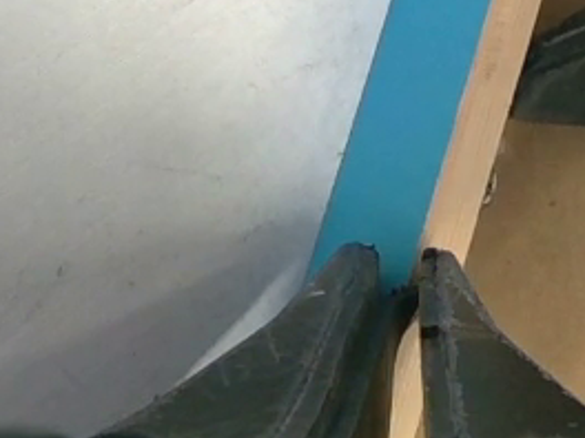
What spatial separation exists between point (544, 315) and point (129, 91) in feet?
0.38

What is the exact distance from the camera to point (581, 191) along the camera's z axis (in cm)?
21.0

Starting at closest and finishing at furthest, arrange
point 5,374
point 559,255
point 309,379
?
point 309,379 → point 5,374 → point 559,255

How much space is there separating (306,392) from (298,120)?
70 mm

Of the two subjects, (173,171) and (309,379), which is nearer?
(309,379)

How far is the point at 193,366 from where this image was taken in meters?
0.15

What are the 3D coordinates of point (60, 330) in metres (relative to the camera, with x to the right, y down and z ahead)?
(-0.029, 0.014, 0.131)

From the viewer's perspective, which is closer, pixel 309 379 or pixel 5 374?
pixel 309 379

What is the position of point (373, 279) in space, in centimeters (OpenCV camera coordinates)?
(1.2, 0.8, 13.5)

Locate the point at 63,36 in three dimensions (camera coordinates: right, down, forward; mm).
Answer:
(-28, -23, 122)

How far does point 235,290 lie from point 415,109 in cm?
4.1

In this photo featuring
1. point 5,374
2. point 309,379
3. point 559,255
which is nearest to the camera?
point 309,379

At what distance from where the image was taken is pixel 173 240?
0.14 metres

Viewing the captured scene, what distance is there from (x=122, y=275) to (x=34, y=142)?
0.02 m

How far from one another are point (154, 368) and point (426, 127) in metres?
0.06

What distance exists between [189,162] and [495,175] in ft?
0.23

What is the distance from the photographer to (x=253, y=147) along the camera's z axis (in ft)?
0.48

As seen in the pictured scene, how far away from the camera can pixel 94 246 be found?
5.20 inches

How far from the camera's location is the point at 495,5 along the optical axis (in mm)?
152

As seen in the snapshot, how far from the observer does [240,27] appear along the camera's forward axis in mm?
141

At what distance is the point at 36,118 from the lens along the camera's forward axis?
122 millimetres

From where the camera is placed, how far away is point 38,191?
4.89 inches
